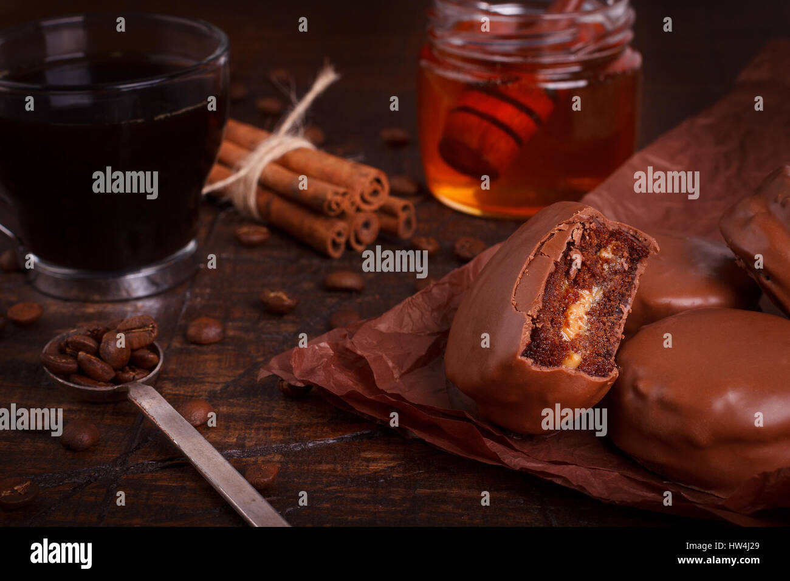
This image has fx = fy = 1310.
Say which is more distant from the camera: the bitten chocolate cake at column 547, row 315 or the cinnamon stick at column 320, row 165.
The cinnamon stick.
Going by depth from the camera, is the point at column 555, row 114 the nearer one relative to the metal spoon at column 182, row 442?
No.
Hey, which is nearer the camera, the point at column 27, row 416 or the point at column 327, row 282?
The point at column 27, row 416.
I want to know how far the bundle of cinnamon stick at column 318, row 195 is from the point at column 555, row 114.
8.7 cm.
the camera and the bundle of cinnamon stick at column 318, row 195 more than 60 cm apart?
No.
